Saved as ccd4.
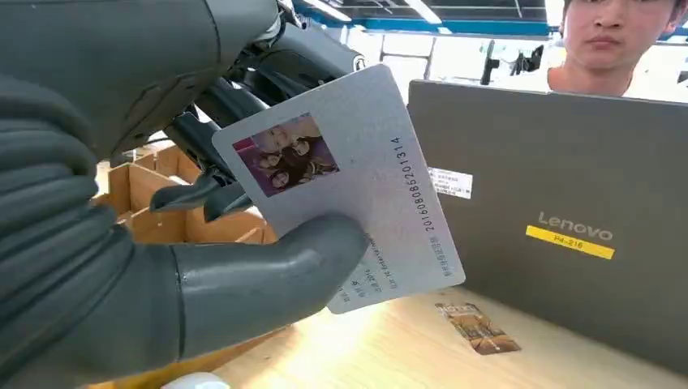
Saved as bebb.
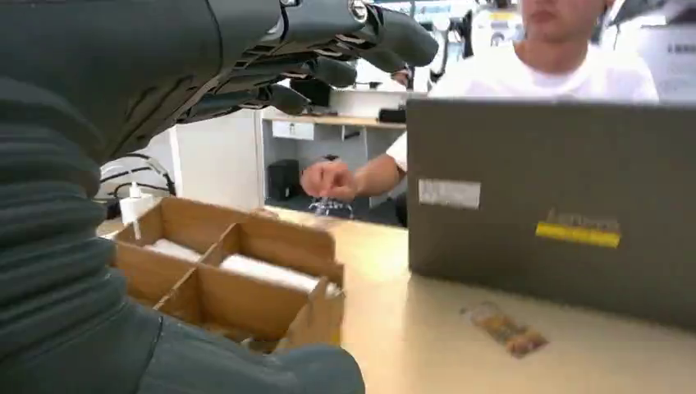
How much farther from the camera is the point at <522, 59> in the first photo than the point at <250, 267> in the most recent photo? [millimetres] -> 1619 mm
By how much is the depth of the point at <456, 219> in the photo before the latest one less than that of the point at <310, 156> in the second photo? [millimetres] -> 2621 mm
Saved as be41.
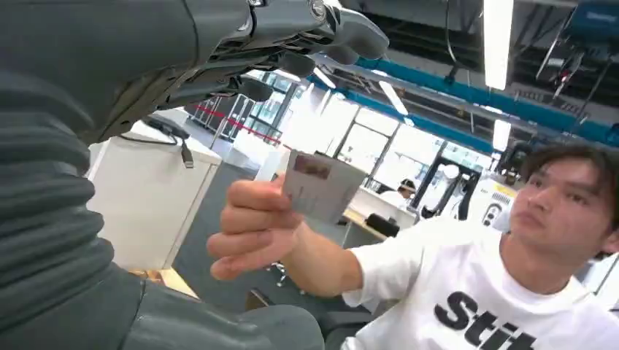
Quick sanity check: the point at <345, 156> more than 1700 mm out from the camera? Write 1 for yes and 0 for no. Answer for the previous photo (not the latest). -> 1
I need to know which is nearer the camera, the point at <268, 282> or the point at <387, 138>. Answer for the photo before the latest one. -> The point at <268, 282>
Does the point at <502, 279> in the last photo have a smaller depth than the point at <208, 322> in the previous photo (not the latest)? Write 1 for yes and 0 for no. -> 0
